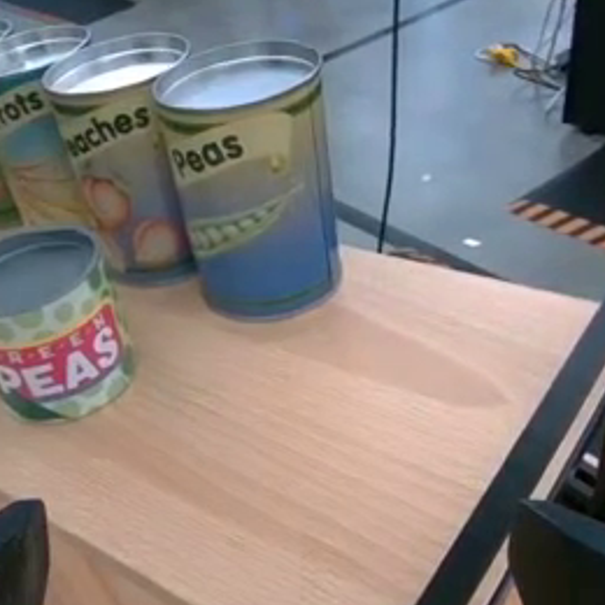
A gripper closing on the can @ x=238, y=101 needs an opening of about 62 mm.
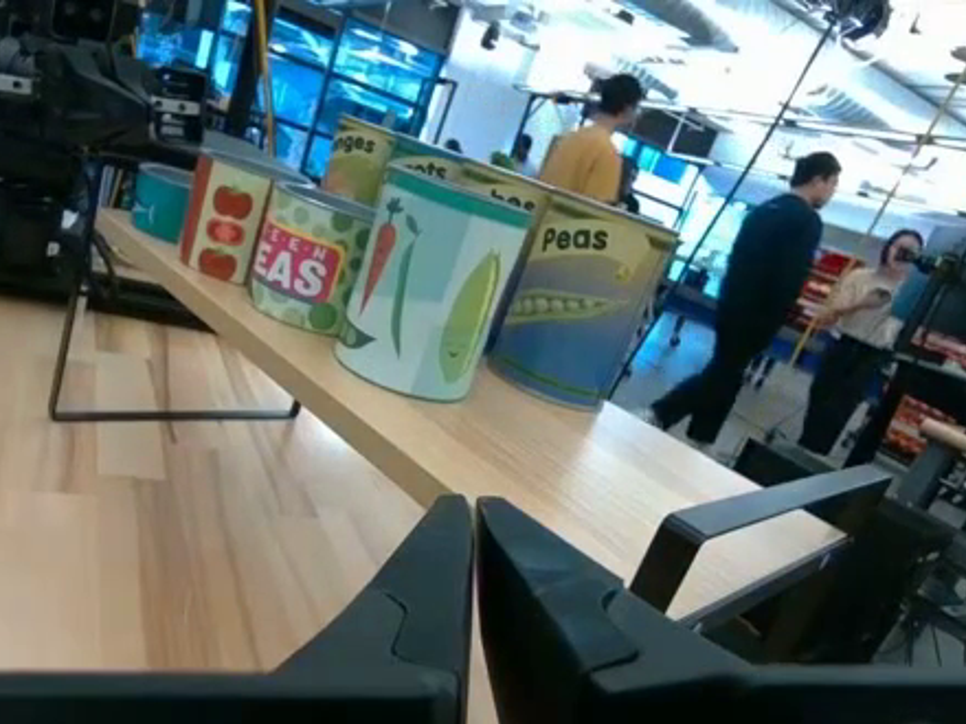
A gripper closing on the teal-sided can @ x=600, y=251 needs an opening of about 61 mm.
